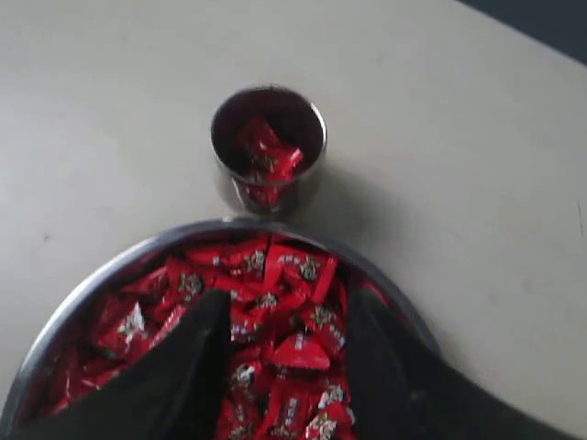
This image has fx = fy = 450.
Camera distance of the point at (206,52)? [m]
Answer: 0.360
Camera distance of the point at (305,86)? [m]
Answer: 0.352
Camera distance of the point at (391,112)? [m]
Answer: 0.347
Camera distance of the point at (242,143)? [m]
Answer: 0.286
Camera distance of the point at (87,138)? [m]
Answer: 0.326
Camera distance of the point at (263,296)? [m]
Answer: 0.268
